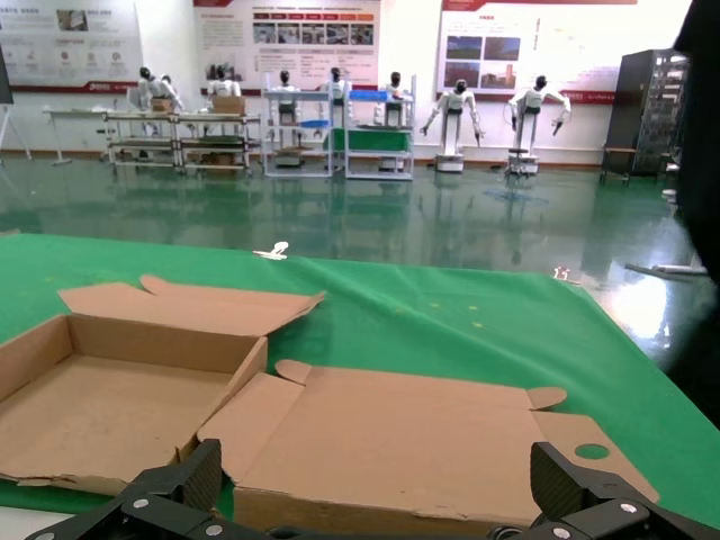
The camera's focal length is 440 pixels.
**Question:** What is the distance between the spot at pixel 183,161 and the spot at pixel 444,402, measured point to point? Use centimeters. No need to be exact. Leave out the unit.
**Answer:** 613

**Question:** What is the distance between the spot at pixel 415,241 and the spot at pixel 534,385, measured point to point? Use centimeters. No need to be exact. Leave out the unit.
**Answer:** 295

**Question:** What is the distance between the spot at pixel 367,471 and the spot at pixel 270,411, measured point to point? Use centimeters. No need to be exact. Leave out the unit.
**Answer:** 11

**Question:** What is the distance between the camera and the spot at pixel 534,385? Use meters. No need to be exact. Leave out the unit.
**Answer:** 0.50

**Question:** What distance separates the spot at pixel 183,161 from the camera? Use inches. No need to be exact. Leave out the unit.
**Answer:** 230

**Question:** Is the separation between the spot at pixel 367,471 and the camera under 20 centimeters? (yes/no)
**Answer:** No.

